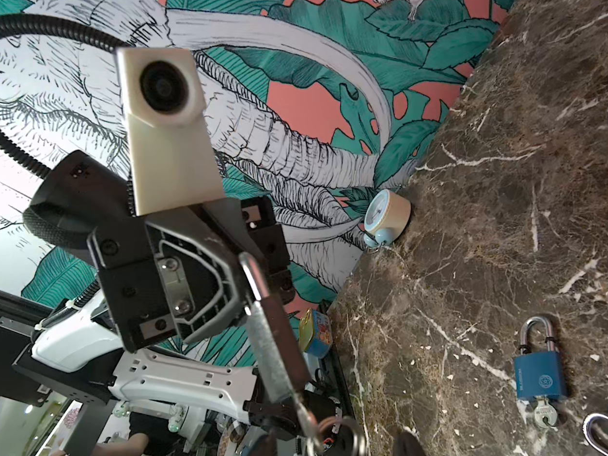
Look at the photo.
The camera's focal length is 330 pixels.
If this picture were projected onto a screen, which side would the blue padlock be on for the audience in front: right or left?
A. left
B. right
B

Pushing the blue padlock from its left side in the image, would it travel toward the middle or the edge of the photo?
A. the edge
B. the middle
A

